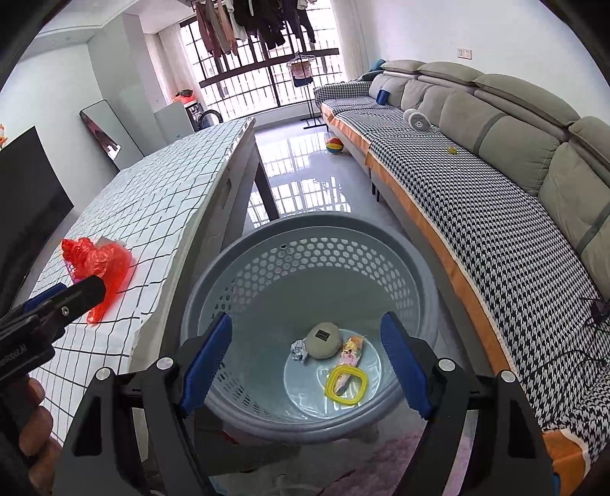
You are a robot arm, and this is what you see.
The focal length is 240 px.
How much greater is the camera distance to the surface at <146, 118> than to the surface at <427, 93>? [metres]
=> Around 0.41 metres deeper.
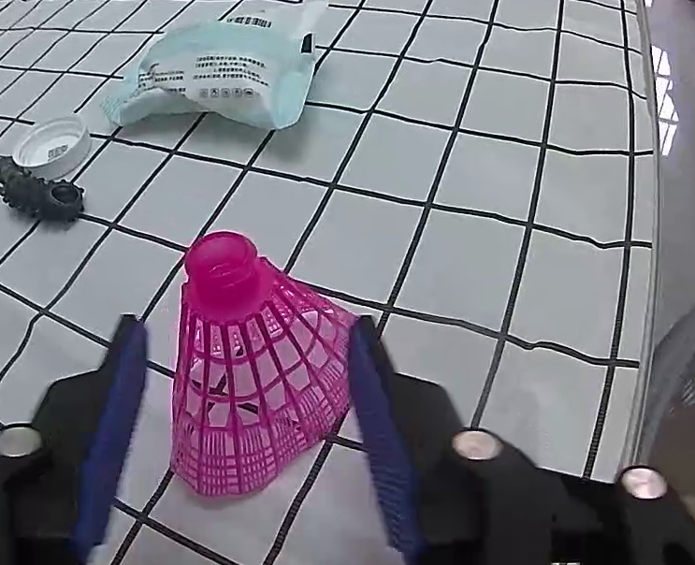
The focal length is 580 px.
How much greater is the camera distance to the surface at <431, 255> than to the surface at <450, 564>? [metres]
=> Around 0.13 metres deeper.
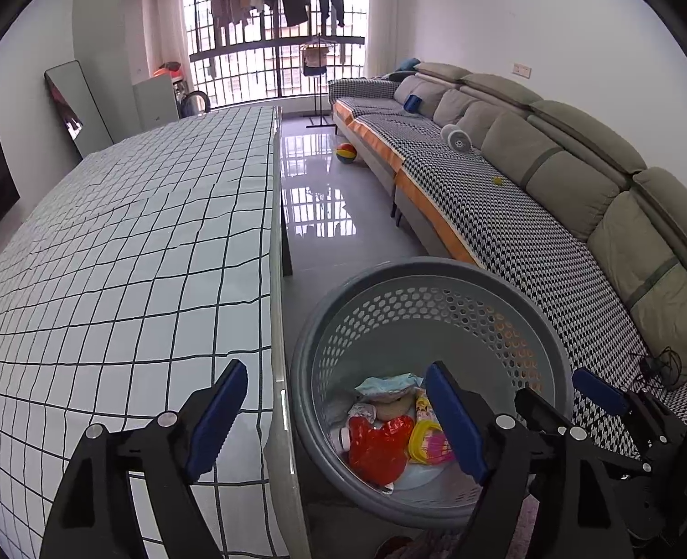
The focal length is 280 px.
How much greater is the camera distance to the surface at <189, 213> than to the surface at <534, 371>? [metres]
=> Around 0.07 metres deeper.
